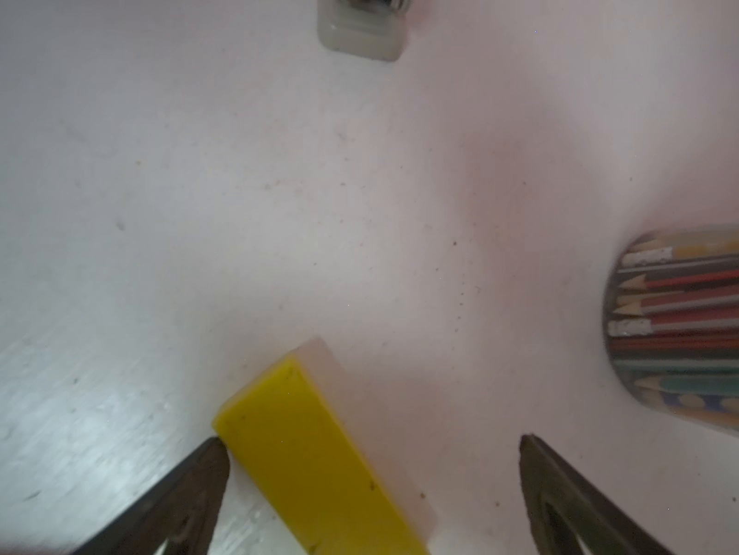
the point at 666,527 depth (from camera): 15.4 centimetres
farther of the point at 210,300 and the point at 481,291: The point at 481,291
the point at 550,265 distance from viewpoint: 13.9 centimetres
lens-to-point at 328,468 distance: 9.4 centimetres
